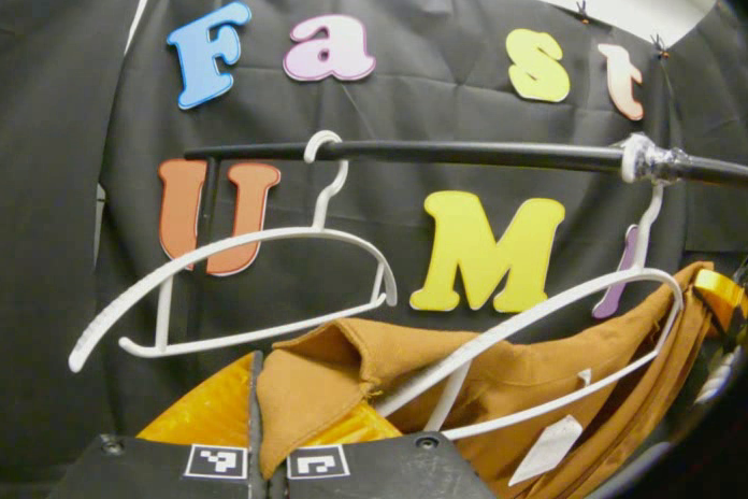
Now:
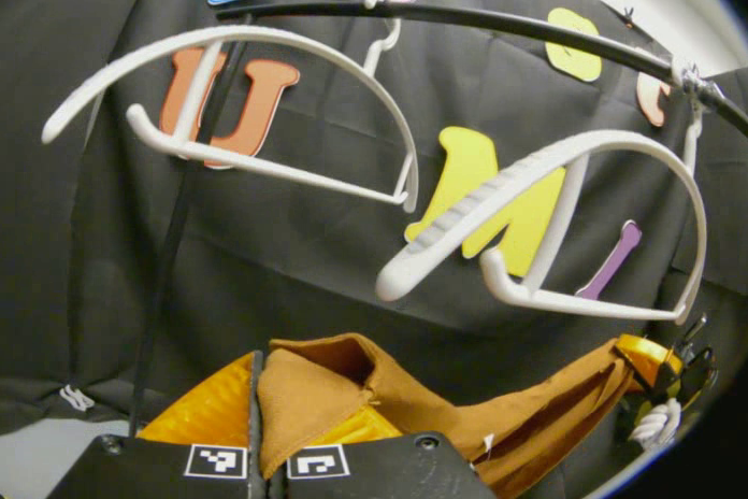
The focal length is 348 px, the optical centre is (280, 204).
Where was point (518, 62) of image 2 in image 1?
[486, 104]
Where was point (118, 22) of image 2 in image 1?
[99, 137]
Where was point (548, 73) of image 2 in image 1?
[518, 105]
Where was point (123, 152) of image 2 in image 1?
[129, 262]
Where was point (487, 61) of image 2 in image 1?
[456, 112]
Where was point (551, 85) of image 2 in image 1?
[523, 116]
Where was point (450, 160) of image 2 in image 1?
[440, 226]
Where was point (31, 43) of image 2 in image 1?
[20, 172]
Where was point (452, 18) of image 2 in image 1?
[392, 156]
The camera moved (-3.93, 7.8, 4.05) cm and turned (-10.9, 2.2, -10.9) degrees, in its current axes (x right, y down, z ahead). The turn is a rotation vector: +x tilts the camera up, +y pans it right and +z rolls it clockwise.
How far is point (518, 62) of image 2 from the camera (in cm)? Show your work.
In image 1: (486, 104)
Lens distortion: too large to triangulate
Estimated depth ≈ 55.4 cm
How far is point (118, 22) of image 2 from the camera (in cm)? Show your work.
In image 1: (99, 137)
Lens distortion: too large to triangulate
Estimated depth ≈ 64.0 cm
